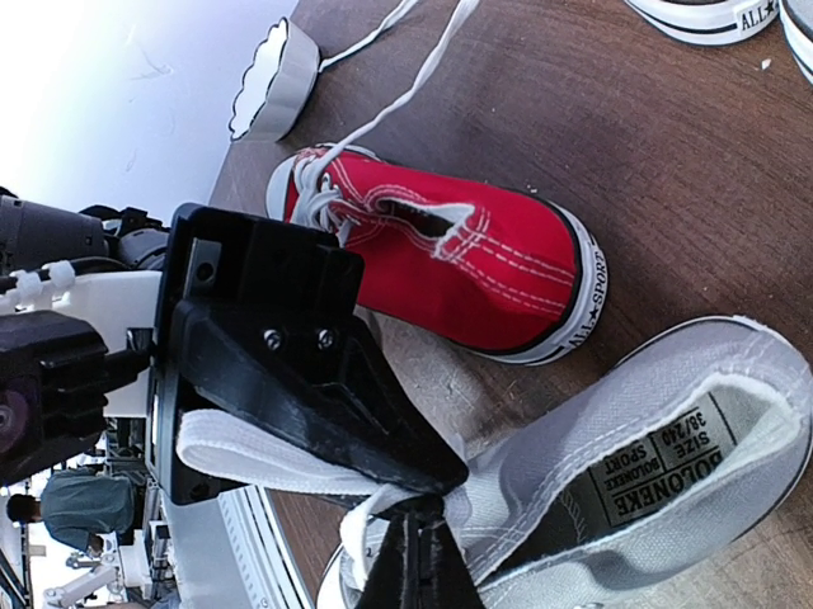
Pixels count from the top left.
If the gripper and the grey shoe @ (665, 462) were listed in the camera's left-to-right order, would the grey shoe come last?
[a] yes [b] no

a

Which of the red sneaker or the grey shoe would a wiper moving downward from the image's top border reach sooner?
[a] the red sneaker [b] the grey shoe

a

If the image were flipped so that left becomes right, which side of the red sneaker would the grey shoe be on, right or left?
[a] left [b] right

a

